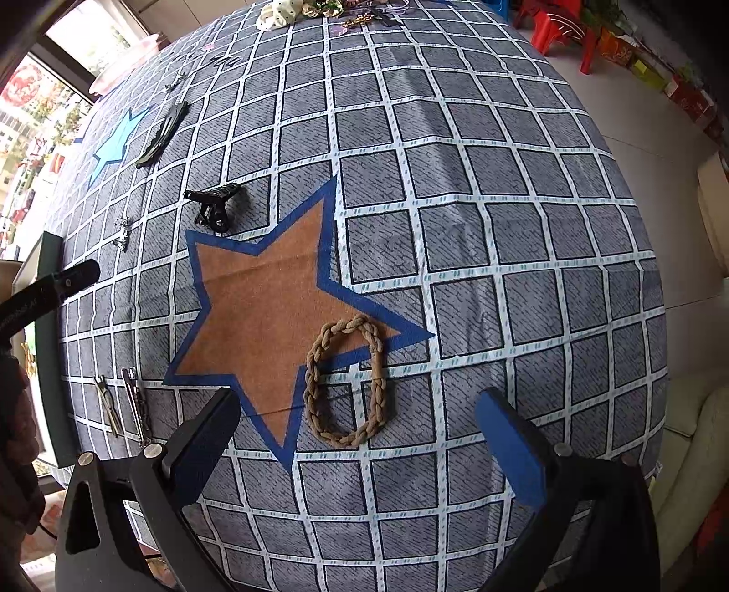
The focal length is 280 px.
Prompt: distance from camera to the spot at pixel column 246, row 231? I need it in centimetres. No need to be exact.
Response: Maybe 15 cm.

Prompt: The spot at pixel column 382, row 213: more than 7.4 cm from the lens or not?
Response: Yes

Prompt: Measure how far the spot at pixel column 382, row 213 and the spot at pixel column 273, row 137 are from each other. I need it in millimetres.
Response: It comes to 100 mm.

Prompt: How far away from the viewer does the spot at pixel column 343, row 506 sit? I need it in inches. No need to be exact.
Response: 5 in or so.

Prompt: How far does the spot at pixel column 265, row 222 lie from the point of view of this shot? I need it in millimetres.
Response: It's about 153 mm away.

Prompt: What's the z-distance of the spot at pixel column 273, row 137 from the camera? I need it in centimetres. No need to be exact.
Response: Around 16 cm.

